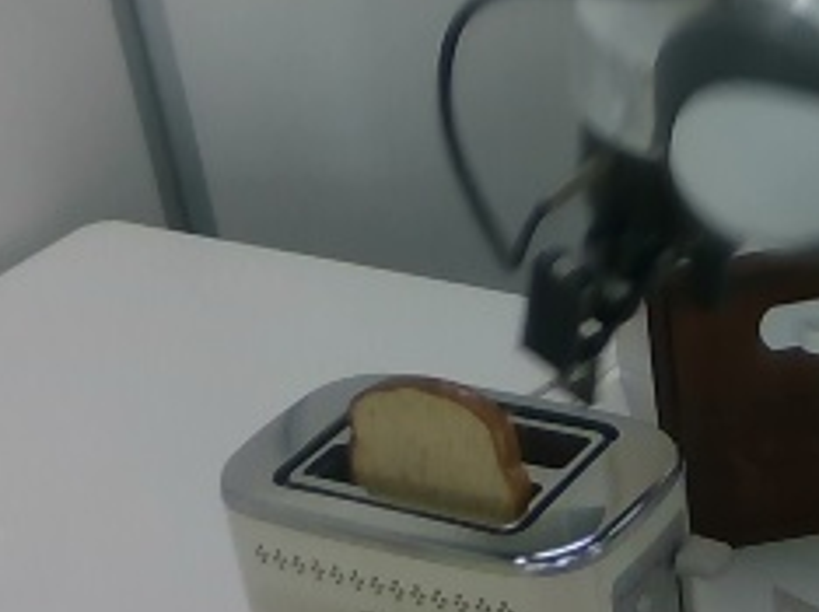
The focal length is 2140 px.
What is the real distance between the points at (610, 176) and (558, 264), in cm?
4.7
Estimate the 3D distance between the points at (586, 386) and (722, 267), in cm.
9.3
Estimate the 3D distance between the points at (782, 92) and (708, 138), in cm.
3.2
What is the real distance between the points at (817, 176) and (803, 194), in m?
0.009
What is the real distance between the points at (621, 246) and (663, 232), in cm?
2.4
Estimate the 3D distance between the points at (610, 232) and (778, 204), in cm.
21.4
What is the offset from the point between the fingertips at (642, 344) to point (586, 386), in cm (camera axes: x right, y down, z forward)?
-2.5, 2.2, -4.0
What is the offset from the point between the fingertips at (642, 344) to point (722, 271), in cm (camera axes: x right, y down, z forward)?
3.9, -3.5, -0.4
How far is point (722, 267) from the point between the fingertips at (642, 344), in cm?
5.4
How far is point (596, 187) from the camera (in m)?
0.925
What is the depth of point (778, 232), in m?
0.745
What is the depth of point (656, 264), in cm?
95.7
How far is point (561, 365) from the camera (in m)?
0.959
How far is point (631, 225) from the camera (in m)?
0.926
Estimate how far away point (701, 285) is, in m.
1.057
